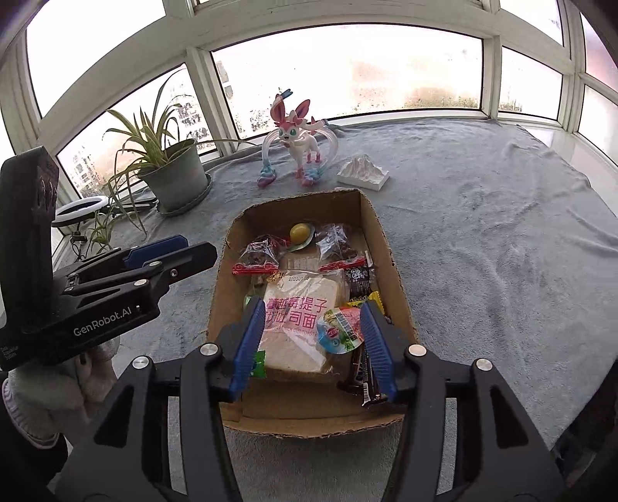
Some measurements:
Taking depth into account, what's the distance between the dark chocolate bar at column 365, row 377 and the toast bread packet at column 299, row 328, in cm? Around 7.2cm
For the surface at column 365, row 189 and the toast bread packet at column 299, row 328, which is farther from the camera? The surface at column 365, row 189
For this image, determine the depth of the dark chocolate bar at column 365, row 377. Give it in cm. Around 16.8cm
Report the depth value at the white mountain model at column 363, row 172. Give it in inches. Around 15.6in
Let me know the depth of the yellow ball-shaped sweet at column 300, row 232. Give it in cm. Around 30.8cm
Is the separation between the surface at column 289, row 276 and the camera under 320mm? Yes
